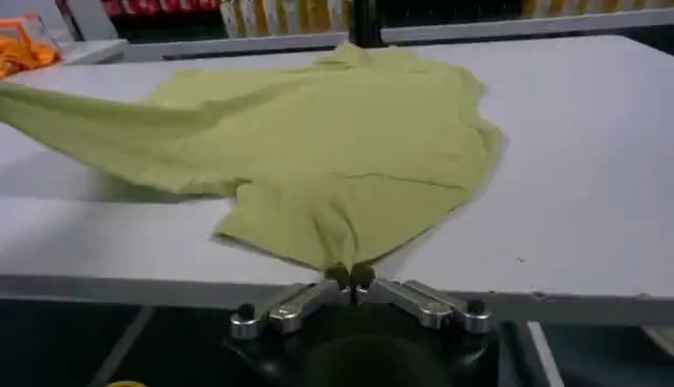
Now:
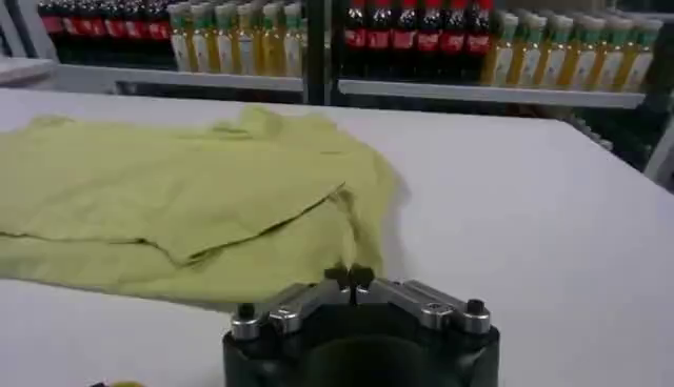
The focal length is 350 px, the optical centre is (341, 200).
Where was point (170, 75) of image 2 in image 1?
[222, 42]
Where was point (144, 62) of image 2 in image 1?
[196, 33]
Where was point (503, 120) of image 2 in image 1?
[559, 41]
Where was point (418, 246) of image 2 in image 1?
[514, 132]
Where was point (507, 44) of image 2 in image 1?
out of view
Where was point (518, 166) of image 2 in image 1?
[582, 74]
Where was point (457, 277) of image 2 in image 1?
[551, 147]
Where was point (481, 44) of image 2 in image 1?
out of view
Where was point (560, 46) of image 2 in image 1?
out of view
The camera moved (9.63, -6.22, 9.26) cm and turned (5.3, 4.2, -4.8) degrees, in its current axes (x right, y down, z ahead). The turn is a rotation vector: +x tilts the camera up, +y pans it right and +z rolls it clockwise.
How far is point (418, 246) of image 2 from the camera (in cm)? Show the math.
Same point in image 1: (514, 132)
Lens distortion: small
Corrected for the turn = (514, 132) rotated by (-5.3, -4.2, 4.8) degrees = (485, 180)
Shift in x = 485 − 418 = 67 px
Pixels from centre = 485 − 341 = 144 px
Depth = (focal length × move right − pixels from centre × move ahead) / shift = (350 × 9.63 − 144 × 9.26) / 67 = (3370.5 − 1333.44) / 67 = 2037.06 / 67 = 30.4 cm
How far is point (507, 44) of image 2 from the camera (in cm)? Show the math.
Same point in image 1: out of view, so can't triangulate
Depth by eye ≈ 99.1 cm
